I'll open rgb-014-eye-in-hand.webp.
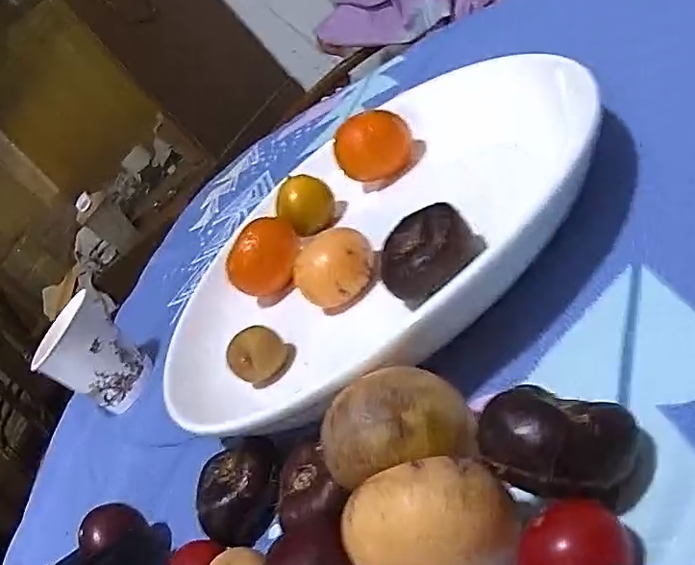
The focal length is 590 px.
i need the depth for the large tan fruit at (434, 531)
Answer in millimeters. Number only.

126

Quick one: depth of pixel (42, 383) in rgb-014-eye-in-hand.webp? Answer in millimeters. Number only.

1899

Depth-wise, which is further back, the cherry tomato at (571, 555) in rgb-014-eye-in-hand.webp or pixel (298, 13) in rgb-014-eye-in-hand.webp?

pixel (298, 13) in rgb-014-eye-in-hand.webp

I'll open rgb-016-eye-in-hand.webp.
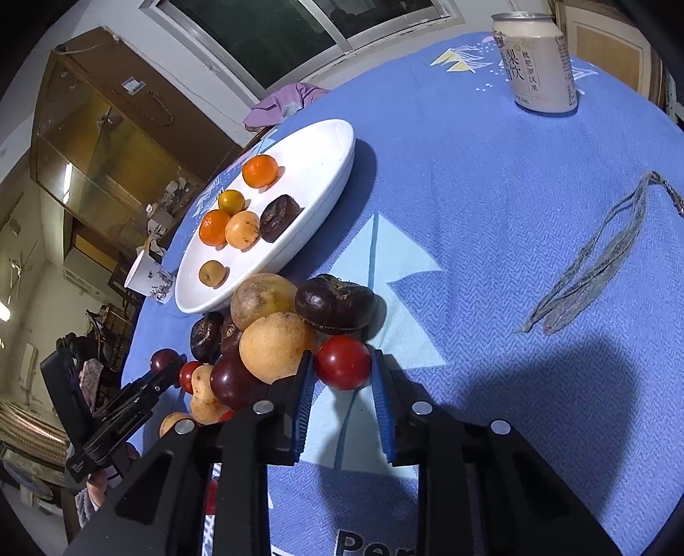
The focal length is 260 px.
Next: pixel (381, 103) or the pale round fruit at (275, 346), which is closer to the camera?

pale round fruit at (275, 346)

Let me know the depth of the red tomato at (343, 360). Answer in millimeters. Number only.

114

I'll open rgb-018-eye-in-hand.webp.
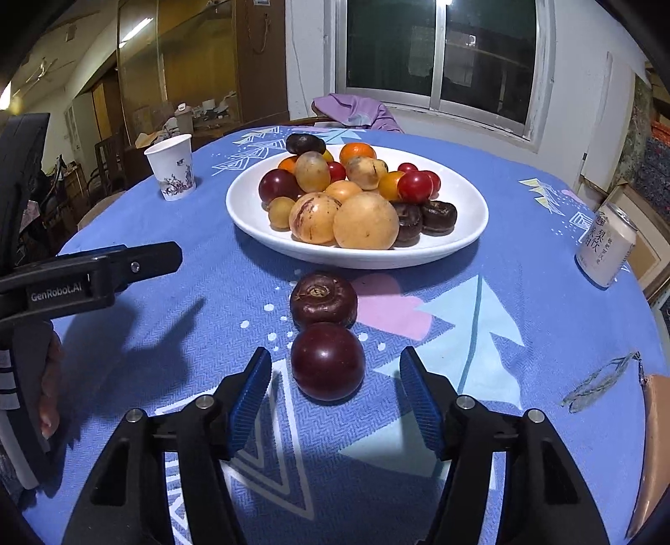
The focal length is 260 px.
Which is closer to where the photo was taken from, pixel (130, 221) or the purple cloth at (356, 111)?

pixel (130, 221)

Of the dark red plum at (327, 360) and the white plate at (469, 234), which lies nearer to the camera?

dark red plum

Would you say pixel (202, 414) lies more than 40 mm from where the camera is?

yes

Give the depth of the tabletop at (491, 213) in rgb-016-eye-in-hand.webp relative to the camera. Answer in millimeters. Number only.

130

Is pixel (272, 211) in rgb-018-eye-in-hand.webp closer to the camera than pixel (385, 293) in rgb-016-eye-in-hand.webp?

no

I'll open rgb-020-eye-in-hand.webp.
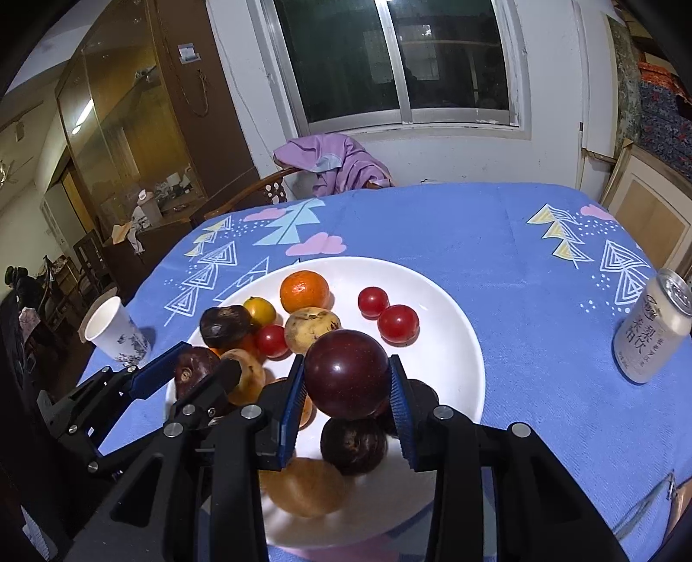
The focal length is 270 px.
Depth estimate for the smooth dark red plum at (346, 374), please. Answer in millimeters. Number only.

98

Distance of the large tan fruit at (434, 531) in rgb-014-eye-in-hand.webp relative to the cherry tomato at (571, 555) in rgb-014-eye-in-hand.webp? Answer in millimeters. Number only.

32

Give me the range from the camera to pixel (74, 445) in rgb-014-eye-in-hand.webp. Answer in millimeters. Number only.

478

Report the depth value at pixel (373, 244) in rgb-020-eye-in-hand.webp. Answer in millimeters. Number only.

334

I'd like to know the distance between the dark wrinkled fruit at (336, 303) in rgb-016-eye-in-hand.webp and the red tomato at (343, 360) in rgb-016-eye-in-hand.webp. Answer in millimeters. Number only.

27

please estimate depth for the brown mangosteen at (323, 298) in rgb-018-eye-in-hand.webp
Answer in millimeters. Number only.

153

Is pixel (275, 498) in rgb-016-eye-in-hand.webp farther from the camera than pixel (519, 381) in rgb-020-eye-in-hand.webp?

no

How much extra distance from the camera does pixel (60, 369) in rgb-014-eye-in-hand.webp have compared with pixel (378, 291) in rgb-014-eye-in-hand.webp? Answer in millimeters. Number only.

146

